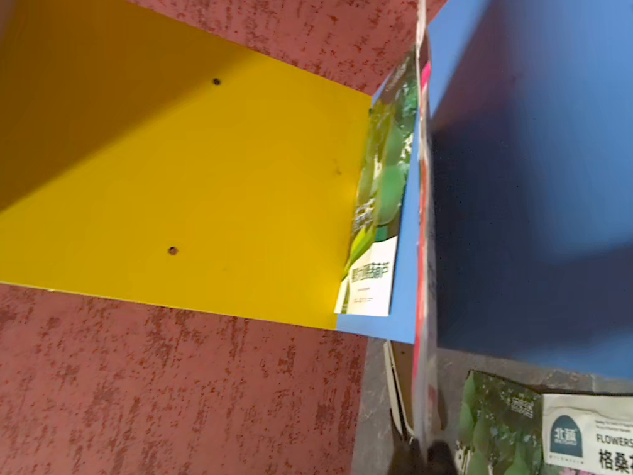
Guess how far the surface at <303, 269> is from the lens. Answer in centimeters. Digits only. 35.6
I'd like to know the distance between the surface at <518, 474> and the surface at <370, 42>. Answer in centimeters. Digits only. 46.3
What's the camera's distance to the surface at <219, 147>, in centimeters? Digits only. 35.4
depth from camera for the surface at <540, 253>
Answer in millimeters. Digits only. 129
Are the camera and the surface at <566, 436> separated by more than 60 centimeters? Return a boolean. False
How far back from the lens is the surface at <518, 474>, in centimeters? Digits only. 29.6
